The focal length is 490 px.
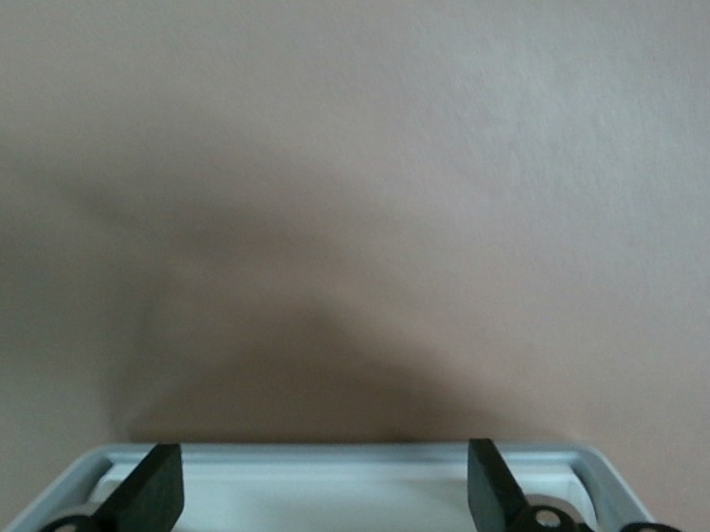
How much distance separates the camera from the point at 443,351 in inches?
10.03

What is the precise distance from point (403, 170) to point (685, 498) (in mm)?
239

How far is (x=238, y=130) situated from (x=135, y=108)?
0.052m

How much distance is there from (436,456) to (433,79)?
189 mm

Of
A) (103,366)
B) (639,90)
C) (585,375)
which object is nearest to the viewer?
(639,90)

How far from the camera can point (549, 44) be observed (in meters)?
0.216

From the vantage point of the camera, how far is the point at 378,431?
0.883ft

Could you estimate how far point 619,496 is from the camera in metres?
0.219

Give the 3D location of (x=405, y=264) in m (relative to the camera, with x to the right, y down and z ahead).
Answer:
(0.026, -0.001, 0.245)

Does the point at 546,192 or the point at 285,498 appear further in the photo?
the point at 285,498

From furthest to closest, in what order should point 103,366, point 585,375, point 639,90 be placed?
1. point 103,366
2. point 585,375
3. point 639,90

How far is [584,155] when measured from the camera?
0.226m

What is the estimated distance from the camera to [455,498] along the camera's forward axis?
0.809ft

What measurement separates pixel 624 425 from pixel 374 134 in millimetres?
203

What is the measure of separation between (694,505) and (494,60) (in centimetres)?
26.3

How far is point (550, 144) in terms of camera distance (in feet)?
0.742

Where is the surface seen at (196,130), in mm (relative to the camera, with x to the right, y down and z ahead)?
(-77, -66, 238)

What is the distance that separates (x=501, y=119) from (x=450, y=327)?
10.6 cm

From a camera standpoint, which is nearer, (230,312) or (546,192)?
(546,192)

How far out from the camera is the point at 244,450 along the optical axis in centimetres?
26.5

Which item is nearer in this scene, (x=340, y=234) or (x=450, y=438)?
(x=340, y=234)

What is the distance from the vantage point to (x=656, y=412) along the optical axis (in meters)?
0.253

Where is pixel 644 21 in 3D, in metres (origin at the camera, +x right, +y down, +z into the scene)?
(0.127, -0.108, 0.211)
